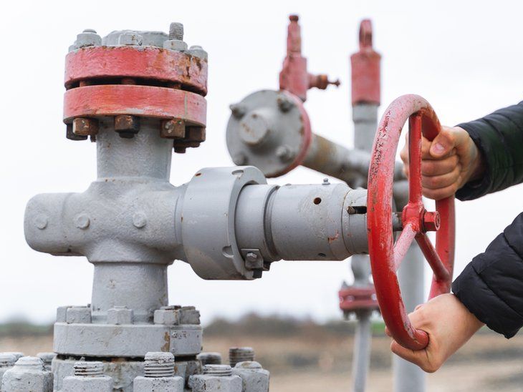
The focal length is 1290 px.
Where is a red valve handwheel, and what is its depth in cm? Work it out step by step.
Position in the image: (410, 217)
Edge pixels: (403, 96), (408, 348)
Size in the image = √((408 - 403)² + (348 - 96)²) = 252 px
Physical size ≈ 33.0 cm
Depth = focal length · physical size / size in the image = 1290 · 33.0 / 252 = 168.9 cm
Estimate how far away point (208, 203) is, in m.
1.897
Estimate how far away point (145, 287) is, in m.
1.971
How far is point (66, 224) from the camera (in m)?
1.968
